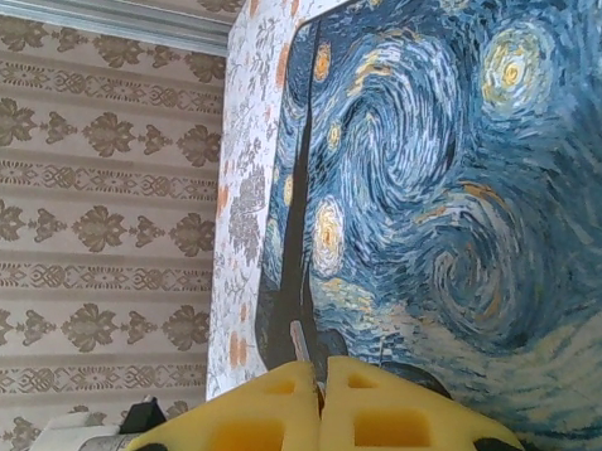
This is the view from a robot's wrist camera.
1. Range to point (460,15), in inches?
4.4 in.
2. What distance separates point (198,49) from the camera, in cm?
78.7 cm.
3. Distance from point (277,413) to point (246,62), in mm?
574 mm.
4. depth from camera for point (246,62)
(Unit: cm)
59.7 cm.
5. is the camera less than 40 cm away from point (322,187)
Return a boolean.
True
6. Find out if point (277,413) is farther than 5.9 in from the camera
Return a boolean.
False
